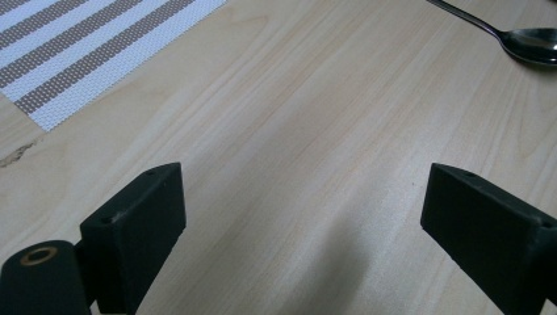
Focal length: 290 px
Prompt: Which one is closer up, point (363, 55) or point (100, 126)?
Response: point (100, 126)

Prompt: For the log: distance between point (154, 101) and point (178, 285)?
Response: approximately 9.1 centimetres

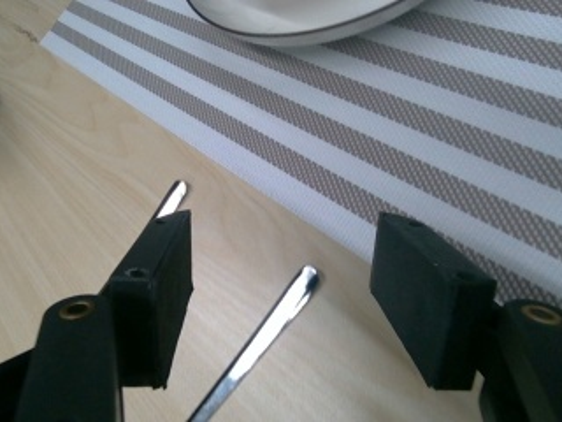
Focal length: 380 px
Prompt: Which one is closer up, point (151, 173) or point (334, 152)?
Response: point (334, 152)

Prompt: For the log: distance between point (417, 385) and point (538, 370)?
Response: approximately 9.4 centimetres

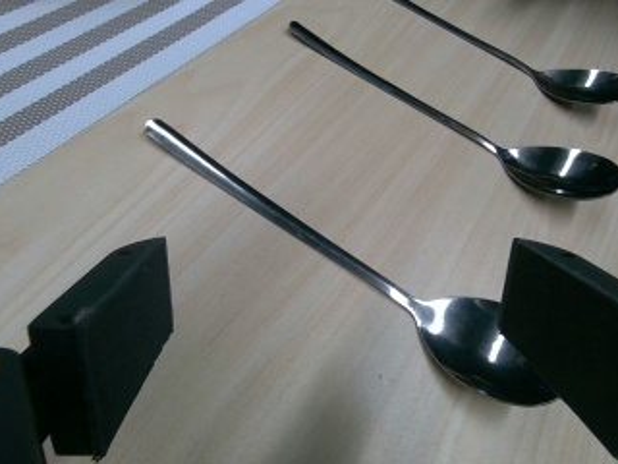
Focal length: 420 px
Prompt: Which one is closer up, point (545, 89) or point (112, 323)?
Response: point (112, 323)

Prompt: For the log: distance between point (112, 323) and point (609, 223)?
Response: approximately 22.6 centimetres

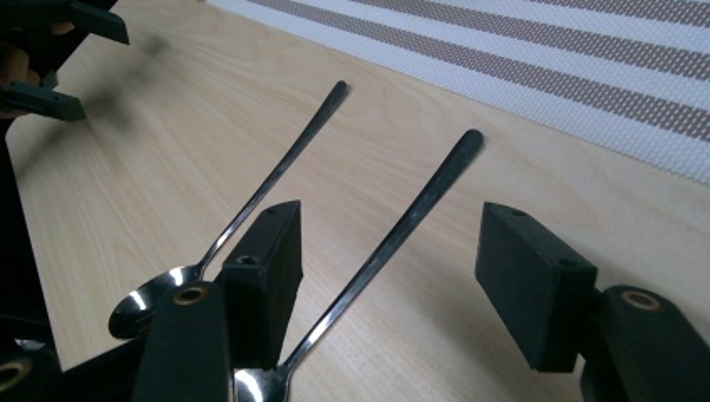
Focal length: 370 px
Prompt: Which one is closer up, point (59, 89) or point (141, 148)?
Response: point (141, 148)

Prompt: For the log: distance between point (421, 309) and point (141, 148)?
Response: approximately 26.1 centimetres

